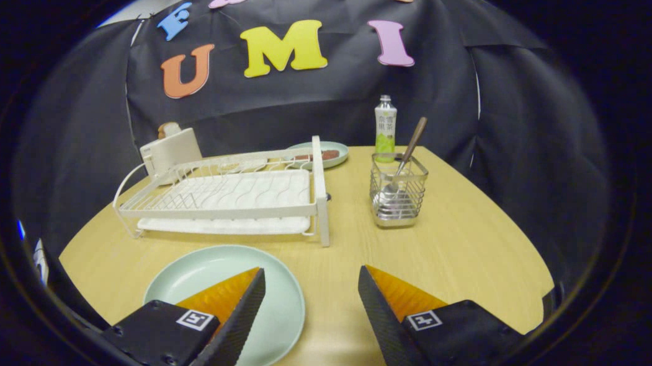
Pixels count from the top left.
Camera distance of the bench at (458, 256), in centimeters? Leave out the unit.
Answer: 21.0
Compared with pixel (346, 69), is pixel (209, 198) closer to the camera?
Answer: yep
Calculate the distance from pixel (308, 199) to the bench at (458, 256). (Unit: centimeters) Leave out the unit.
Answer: 27.6
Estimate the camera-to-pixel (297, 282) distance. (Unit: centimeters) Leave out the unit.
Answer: 17.2
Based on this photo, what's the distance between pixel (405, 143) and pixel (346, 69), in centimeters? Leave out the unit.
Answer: 42.5
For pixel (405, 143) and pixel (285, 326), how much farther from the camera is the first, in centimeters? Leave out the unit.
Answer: 64.6
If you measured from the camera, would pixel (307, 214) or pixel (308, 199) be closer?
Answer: pixel (307, 214)
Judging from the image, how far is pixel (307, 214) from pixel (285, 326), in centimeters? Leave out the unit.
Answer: 14.6
